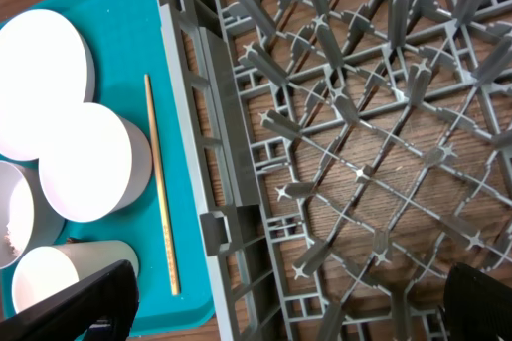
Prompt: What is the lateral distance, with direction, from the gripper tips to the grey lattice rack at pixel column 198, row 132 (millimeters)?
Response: 67 millimeters to the left, more or less.

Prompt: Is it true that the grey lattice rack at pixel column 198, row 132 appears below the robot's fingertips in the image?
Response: No.

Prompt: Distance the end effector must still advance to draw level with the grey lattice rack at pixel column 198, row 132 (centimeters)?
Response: I'd say 14.9 centimeters.

